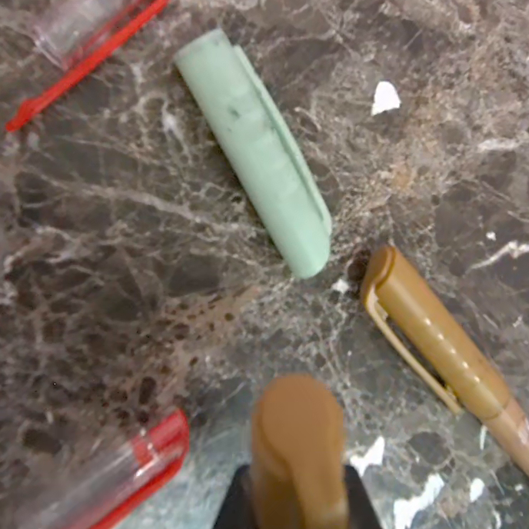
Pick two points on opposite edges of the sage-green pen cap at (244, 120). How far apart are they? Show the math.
Real size ≈ 5.7 cm
Opposite edges: (199, 37), (324, 264)
Size in pixels = √((324 − 199)² + (264 − 37)²) = 259 px
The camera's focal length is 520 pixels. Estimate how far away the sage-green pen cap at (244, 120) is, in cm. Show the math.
Distance = focal length × real size ÷ size in pixels = 520 × 5.7 ÷ 259 = 11.4 cm
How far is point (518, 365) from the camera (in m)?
0.170
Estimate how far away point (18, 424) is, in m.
0.107
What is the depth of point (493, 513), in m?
0.163
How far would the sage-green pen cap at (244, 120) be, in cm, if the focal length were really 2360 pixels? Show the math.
Distance = focal length × real size ÷ size in pixels = 2360 × 5.7 ÷ 259 = 51.9 cm
